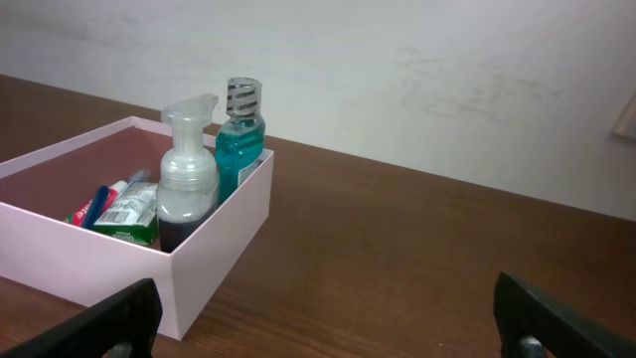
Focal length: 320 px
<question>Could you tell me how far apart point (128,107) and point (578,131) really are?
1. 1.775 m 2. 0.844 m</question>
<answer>2</answer>
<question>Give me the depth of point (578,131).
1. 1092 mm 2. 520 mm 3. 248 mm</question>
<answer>2</answer>
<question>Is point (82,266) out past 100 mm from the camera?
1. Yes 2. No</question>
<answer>1</answer>
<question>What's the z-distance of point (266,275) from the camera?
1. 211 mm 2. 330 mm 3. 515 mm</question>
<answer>2</answer>
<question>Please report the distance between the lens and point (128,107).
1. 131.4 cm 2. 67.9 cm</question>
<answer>2</answer>
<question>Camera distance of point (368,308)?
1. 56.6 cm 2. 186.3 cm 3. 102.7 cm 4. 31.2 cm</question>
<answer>4</answer>
